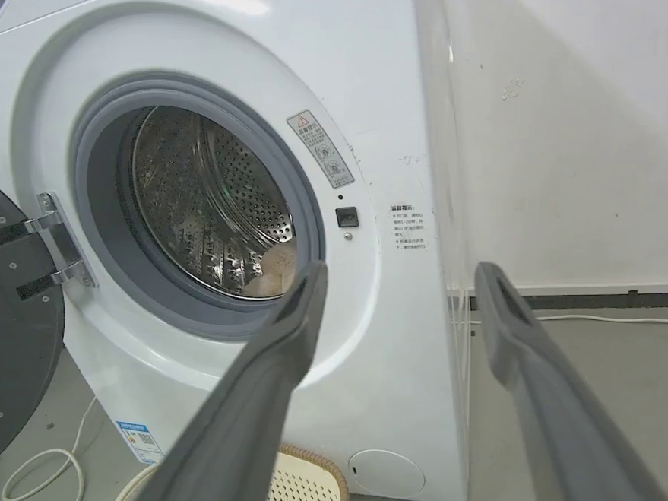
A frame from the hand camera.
1. what is distance of the point at (262,21) to the camera
324 mm
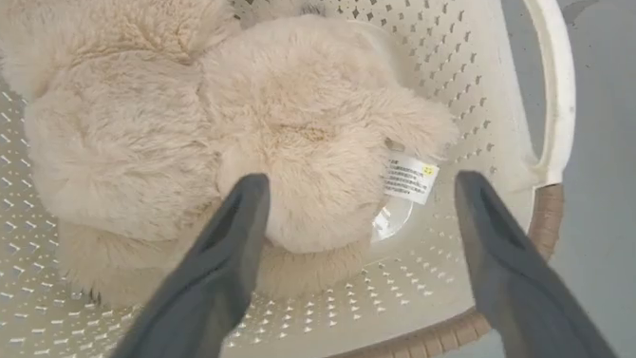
2. what is distance of the point at (214,138) to the camera
241 mm
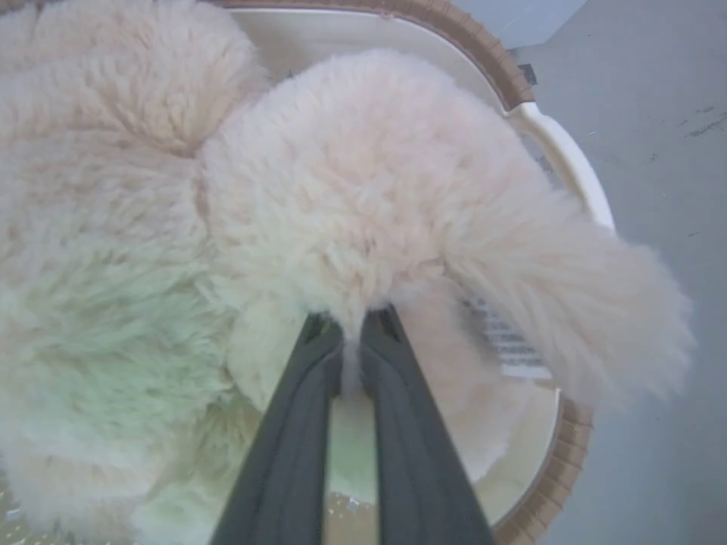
3. what is distance of the cream basket at (558,152) to the camera
138 mm
